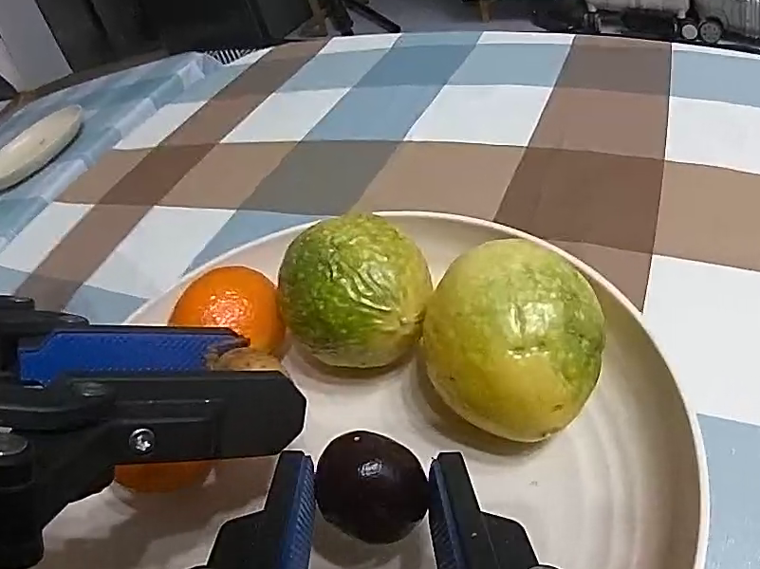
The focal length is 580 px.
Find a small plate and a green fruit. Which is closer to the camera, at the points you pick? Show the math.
Small plate: at (34, 140), depth ≈ 74.2 cm
Green fruit: at (354, 289), depth ≈ 15.2 cm
Depths: 15.2 < 74.2
Closer: green fruit
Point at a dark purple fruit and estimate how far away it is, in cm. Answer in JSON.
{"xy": [373, 486], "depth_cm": 11.5}
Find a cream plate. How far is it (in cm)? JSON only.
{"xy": [675, 434], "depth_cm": 11.9}
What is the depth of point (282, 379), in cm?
12.6
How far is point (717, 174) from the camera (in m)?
0.21
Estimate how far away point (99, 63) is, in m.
2.28
